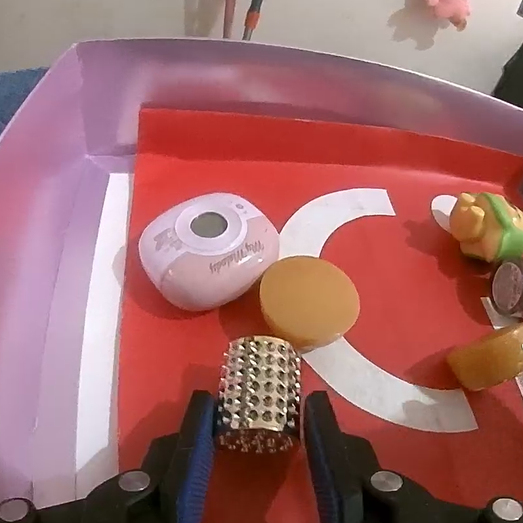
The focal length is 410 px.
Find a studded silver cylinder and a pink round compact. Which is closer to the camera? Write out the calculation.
Studded silver cylinder: pixel (258, 401), depth ≈ 11.0 cm
Pink round compact: pixel (203, 253), depth ≈ 14.0 cm
Compare the depths: 11.0 < 14.0
Closer: studded silver cylinder
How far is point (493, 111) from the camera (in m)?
0.196
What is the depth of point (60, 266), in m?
0.154
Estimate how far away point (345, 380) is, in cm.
14.6
